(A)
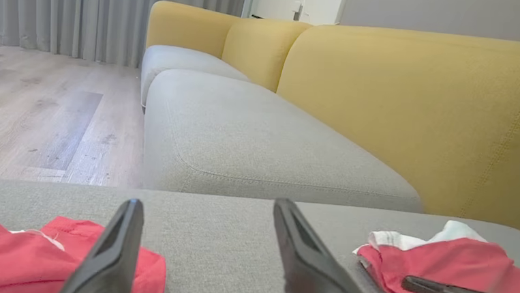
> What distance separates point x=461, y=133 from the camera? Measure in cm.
Around 78 centimeters
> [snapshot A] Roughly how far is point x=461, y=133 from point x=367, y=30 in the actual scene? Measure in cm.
Around 60 centimeters
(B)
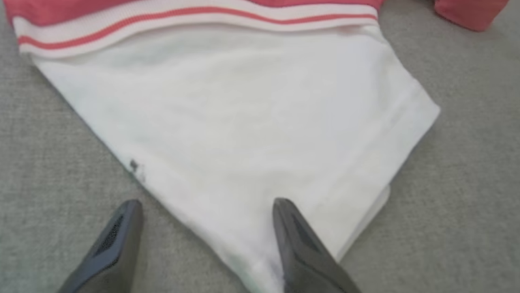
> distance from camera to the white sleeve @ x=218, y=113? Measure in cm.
Around 17 centimeters
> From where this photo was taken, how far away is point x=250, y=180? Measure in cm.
Around 16 centimeters
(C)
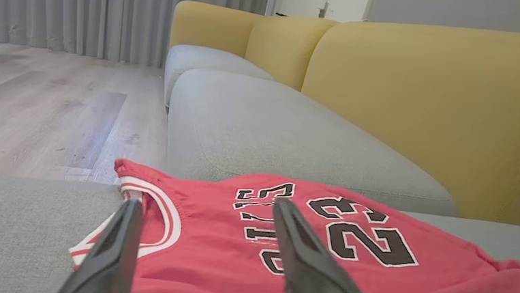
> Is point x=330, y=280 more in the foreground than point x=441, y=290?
Yes
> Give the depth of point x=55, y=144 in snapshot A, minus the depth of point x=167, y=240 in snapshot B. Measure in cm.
110 centimeters
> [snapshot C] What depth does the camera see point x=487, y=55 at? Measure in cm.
Around 83 centimeters
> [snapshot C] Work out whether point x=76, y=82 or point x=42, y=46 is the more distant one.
Point x=42, y=46
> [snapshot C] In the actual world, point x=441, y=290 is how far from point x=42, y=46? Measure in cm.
Around 374 centimeters
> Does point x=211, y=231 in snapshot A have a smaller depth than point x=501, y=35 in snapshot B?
No
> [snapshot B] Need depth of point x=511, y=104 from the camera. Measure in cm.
Around 19 centimeters
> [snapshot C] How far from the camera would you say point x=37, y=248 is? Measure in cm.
Around 22 centimeters
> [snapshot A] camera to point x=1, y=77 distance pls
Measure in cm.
Around 191 centimeters
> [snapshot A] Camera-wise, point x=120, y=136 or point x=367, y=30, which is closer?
Point x=367, y=30
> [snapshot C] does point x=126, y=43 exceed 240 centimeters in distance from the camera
Yes
